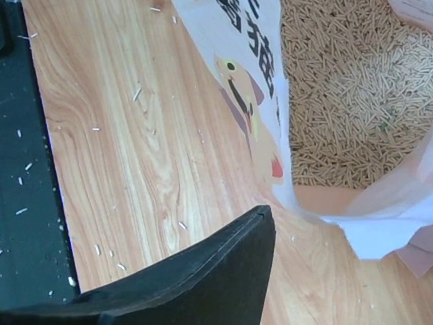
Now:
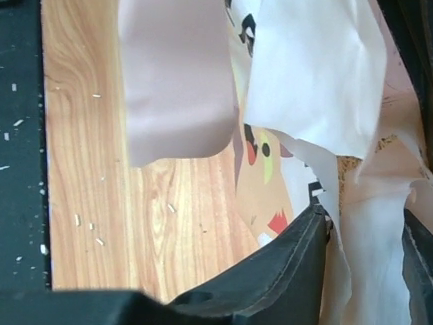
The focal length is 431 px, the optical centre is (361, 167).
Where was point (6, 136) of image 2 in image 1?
[20, 180]
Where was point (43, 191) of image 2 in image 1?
[62, 227]
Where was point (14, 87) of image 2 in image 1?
[19, 133]
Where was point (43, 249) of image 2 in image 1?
[71, 281]
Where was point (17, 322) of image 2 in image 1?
on the gripper
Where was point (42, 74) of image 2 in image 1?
[43, 116]
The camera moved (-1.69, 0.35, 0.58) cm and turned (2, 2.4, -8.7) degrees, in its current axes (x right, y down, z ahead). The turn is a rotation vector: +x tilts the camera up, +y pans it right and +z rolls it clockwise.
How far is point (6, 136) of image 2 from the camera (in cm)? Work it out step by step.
Same point in image 1: (20, 180)
Lens distortion: too large to triangulate
Depth ≈ 31.8 cm
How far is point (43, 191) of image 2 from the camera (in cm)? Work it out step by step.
Same point in image 1: (62, 227)
Lens distortion: too large to triangulate
Depth ≈ 30.9 cm
